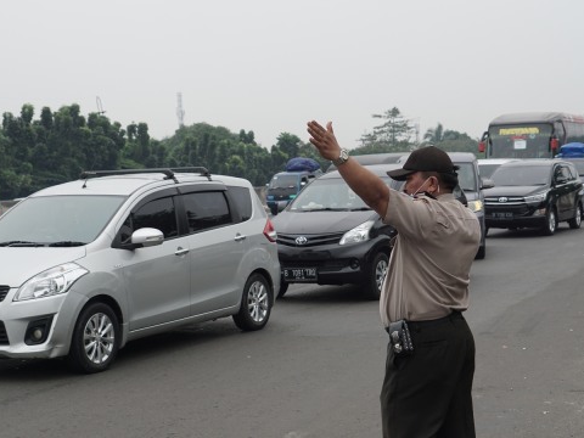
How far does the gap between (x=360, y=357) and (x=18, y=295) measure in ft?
10.5

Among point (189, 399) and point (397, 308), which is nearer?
point (397, 308)

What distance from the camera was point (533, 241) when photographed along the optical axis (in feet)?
73.8

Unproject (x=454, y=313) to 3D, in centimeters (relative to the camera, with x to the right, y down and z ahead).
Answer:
(74, 43, 446)

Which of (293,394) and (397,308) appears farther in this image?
(293,394)

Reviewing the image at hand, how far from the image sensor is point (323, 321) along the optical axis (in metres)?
11.5

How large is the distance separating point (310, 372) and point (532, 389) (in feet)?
6.19

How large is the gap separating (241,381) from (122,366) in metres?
1.34

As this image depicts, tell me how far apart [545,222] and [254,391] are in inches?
668

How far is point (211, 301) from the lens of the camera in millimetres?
10104

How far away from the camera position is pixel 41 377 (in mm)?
8382

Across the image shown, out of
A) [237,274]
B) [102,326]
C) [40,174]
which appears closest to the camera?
[102,326]

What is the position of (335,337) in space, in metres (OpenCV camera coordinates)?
(0.46, 1.26, 10.36)

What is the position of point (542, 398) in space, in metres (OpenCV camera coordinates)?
(1.88, 1.35, 7.41)

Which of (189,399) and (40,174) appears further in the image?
(40,174)

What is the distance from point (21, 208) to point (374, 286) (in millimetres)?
5184

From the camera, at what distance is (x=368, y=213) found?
43.9 ft

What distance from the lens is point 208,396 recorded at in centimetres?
760

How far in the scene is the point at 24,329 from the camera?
801 centimetres

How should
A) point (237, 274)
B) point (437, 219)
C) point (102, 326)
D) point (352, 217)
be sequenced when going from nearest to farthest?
1. point (437, 219)
2. point (102, 326)
3. point (237, 274)
4. point (352, 217)

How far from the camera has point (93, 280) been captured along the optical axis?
8.47 m

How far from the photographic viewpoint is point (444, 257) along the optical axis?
4379mm

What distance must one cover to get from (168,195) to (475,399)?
4.01 metres
